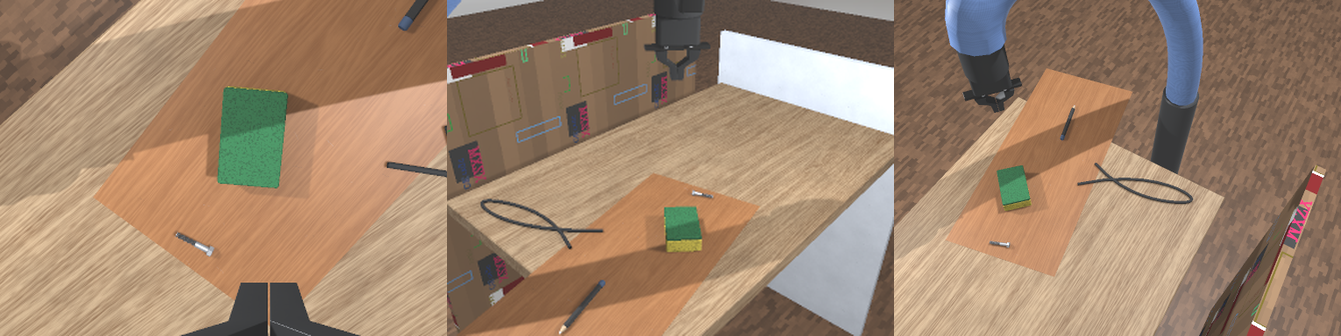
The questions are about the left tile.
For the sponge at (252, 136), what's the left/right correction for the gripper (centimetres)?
1.4 cm left.
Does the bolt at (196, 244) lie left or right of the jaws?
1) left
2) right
1
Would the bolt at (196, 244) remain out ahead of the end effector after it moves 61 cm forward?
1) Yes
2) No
2
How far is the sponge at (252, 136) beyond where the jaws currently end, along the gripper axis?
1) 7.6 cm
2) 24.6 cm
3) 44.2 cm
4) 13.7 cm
2
